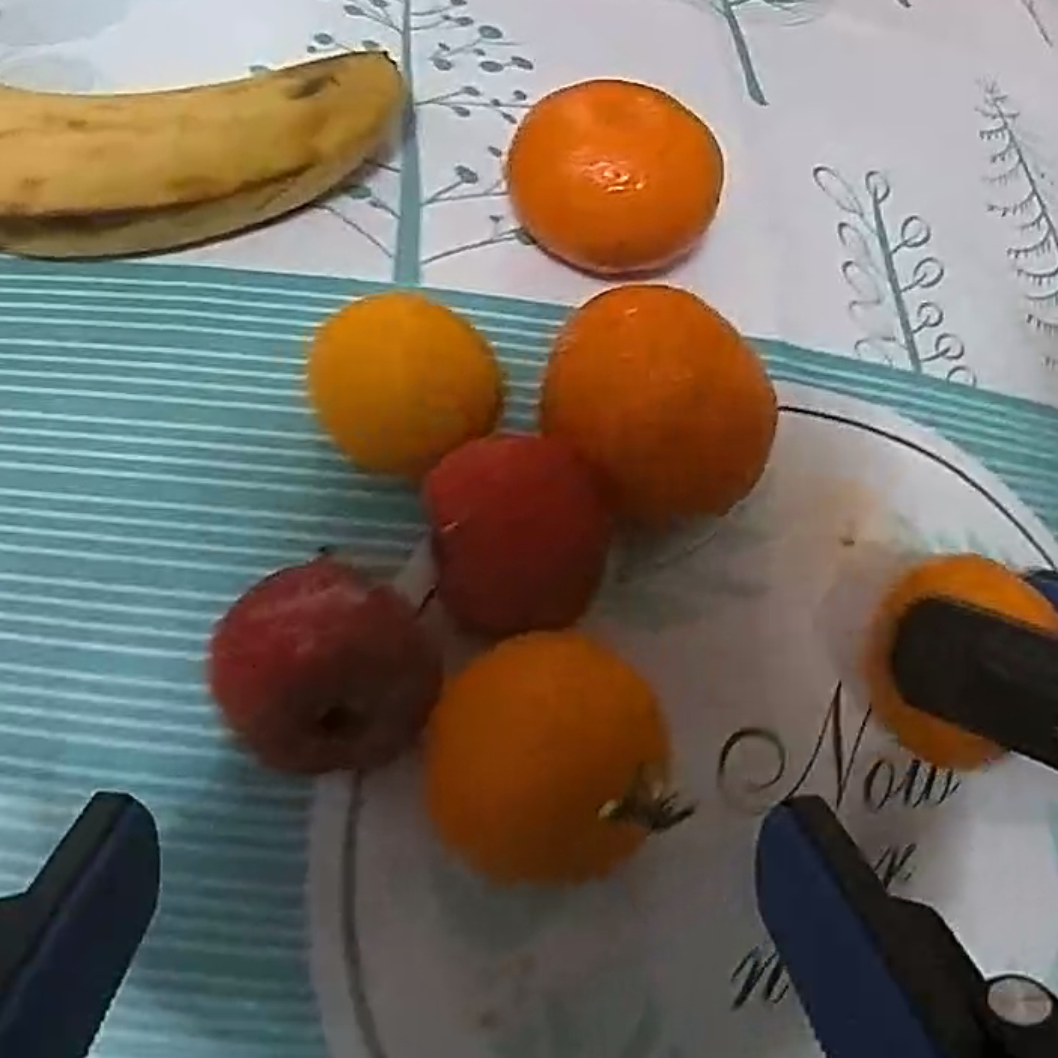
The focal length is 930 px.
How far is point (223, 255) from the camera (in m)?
0.19
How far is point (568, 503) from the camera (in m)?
0.15
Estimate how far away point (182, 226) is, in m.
0.18
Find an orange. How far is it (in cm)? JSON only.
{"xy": [614, 175], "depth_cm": 17.4}
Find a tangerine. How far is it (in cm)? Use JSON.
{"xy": [547, 739], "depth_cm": 12.8}
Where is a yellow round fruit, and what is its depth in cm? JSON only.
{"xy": [405, 378], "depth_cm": 15.4}
